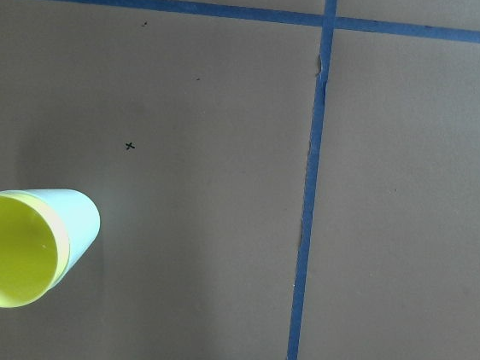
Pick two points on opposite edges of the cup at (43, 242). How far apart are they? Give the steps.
Physical size ≈ 7.6 cm
Edges: (43, 189), (43, 294)
Size in pixels = 294 − 189 = 105 px
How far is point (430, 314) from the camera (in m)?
0.378
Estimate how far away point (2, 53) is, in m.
0.340
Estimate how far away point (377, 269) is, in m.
0.371
